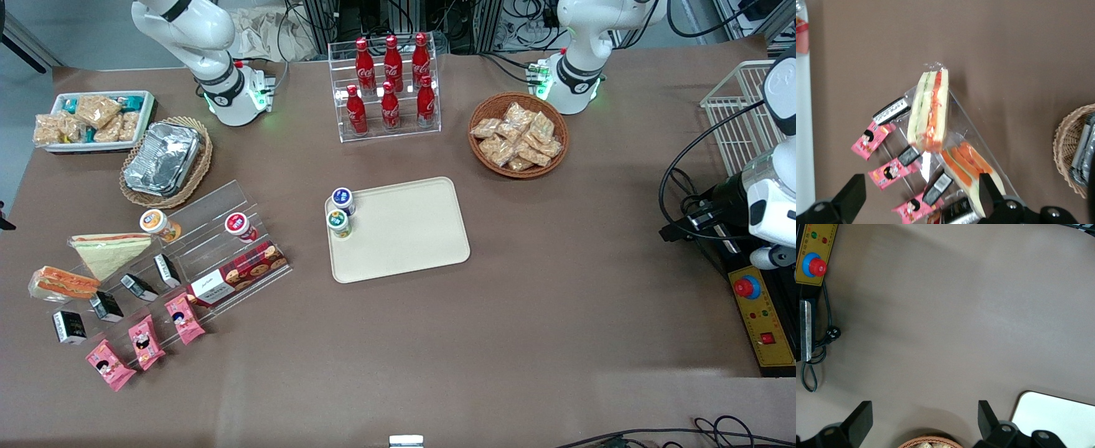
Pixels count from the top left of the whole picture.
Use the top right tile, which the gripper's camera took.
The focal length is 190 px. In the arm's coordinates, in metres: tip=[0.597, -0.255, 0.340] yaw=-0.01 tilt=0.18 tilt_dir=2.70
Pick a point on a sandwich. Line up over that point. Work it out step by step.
Sandwich: pixel (930, 111)
Going straight down, the gripper lands at: (942, 144)
Error right in the picture ≈ -0.019 m
Error up in the picture ≈ 0.043 m
Picture right, in the arm's axes = (cos(yaw), sin(yaw)) = (cos(-0.01), sin(-0.01)) = (1.000, -0.010)
Picture up, in the arm's axes = (-sin(yaw), cos(yaw)) = (0.010, 1.000)
Move = error right * picture right + error up * picture up = -0.019 * (1.000, -0.010) + 0.043 * (0.010, 1.000) = (-0.019, 0.043) m
New position = tip + move = (0.597, -0.255) + (-0.019, 0.043) = (0.578, -0.212) m
Distance to move = sqrt((-0.019)^2 + 0.043^2) = 0.047 m
Lined up before moving (within 0.02 m)? 0.047 >= 0.02, so no
